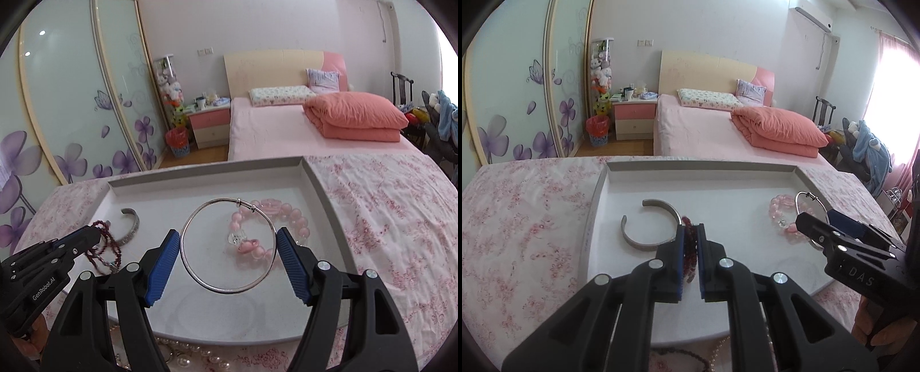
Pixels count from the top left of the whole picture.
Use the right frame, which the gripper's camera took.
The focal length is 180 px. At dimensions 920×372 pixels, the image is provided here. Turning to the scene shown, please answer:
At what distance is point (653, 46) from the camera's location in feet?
4.819

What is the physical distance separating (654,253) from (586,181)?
0.155 metres

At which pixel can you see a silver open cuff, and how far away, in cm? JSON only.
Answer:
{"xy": [634, 243], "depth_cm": 16.1}

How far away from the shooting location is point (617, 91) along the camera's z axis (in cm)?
172.0

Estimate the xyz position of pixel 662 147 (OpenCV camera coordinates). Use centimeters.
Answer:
(-16.6, -22.9, 100.0)

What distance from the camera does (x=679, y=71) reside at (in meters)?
1.665

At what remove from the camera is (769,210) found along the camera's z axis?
229 mm

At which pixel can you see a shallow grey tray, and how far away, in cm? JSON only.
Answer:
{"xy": [700, 166], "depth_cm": 24.8}

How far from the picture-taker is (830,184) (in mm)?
330

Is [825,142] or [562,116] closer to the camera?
[825,142]

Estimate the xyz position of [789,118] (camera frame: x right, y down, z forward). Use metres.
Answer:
(0.725, -0.503, 1.069)

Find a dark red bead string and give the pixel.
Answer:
(690, 255)

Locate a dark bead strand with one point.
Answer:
[685,358]

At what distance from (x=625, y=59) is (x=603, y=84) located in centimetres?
39.2

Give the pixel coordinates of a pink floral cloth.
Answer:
[519, 229]

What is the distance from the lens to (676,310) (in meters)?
0.124

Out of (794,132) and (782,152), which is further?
(782,152)

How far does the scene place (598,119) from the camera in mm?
1590

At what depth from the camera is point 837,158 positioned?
5.501 ft

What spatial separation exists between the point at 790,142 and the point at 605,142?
1.736m

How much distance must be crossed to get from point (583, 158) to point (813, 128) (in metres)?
1.434

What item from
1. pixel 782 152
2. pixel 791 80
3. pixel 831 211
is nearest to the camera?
pixel 831 211
